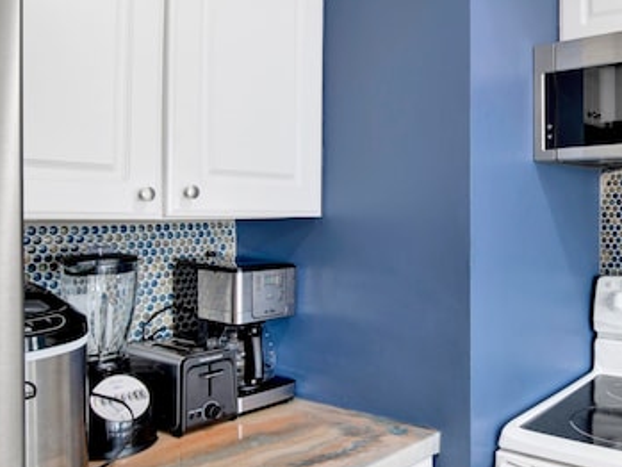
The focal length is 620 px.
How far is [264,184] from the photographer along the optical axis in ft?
4.61

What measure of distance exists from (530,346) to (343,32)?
89 centimetres

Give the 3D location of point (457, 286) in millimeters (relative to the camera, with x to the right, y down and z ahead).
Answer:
(307, 110, 1270)

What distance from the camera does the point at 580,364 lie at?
1.67 metres

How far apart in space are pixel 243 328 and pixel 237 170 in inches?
17.4

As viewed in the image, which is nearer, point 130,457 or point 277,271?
point 130,457

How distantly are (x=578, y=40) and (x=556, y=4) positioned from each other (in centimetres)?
17

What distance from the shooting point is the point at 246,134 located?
1365 millimetres

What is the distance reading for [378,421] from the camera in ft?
4.61

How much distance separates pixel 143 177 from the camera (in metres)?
1.21

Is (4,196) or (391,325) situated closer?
(4,196)

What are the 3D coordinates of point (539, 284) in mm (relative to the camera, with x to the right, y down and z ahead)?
(567, 127, 1478)

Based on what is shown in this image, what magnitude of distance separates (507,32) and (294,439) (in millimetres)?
1009

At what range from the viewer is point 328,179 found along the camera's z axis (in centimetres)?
154

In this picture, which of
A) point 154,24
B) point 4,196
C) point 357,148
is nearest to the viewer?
point 4,196

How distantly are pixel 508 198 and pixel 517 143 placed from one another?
14cm

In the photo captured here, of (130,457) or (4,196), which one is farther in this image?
(130,457)

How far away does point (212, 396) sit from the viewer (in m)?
1.43

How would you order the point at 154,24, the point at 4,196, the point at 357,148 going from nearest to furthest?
1. the point at 4,196
2. the point at 154,24
3. the point at 357,148

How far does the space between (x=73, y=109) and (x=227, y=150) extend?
31 cm

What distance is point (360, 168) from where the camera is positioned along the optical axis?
4.79ft

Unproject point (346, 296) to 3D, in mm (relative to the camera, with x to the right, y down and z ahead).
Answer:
(90, 152, 1506)

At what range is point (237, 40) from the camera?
52.9 inches
